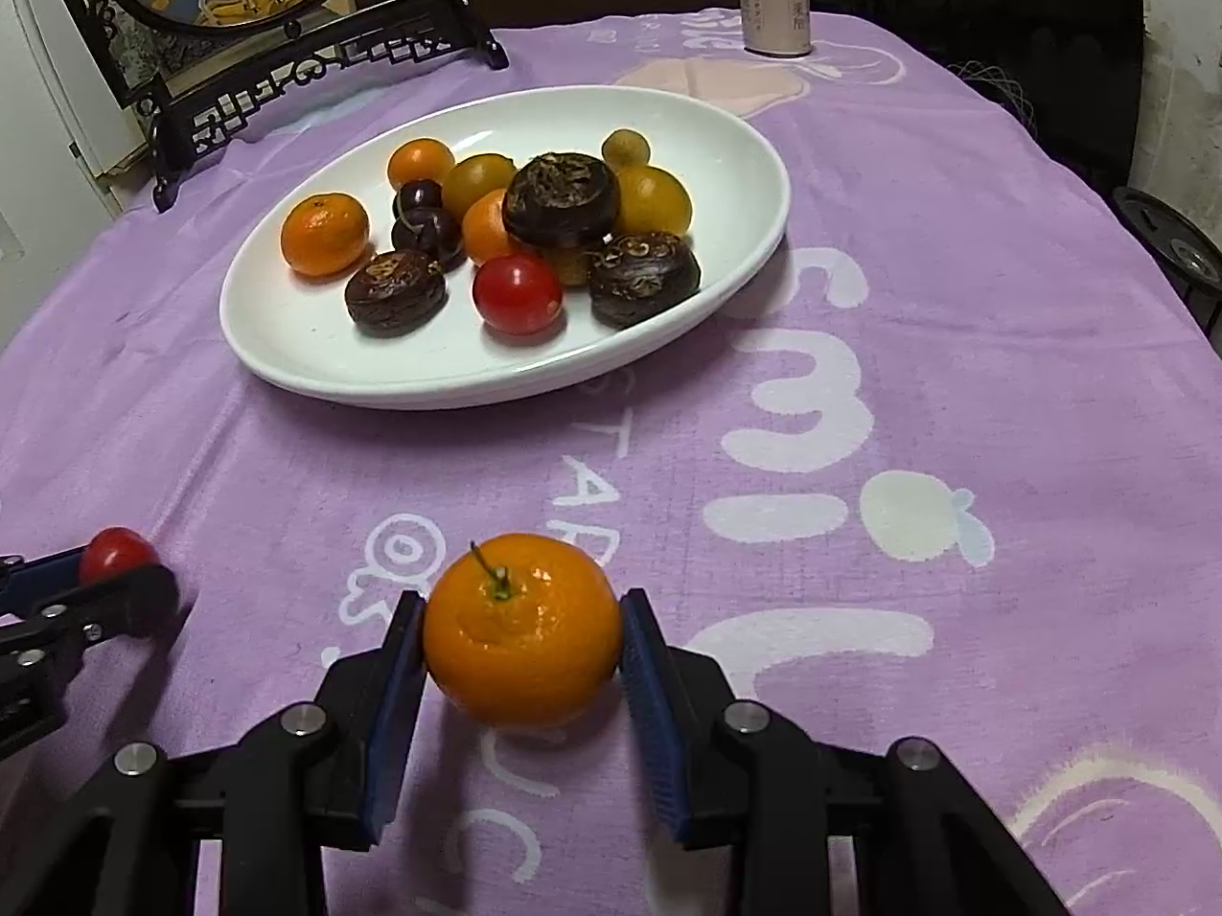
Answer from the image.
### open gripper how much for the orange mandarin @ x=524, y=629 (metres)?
Approximately 0.037 m.

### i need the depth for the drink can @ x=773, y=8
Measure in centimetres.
Approximately 36.5 cm.

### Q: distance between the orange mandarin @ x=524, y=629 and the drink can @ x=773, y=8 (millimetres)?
Approximately 540 mm.

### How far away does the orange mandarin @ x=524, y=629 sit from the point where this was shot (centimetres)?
Approximately 10.0 cm.

